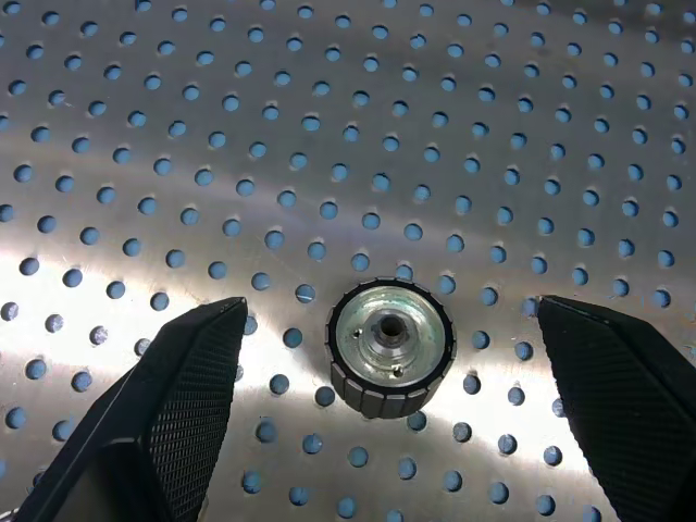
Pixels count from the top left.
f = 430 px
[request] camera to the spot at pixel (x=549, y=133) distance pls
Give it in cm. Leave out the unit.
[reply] 21.0
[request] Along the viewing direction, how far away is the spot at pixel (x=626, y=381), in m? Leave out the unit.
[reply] 0.072
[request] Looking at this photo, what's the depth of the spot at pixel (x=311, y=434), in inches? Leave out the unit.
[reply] 6.5
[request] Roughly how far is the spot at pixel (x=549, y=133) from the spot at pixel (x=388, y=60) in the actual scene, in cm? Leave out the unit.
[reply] 8.7
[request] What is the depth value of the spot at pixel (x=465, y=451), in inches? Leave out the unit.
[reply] 6.5
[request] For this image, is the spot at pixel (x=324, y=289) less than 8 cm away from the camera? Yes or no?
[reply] no
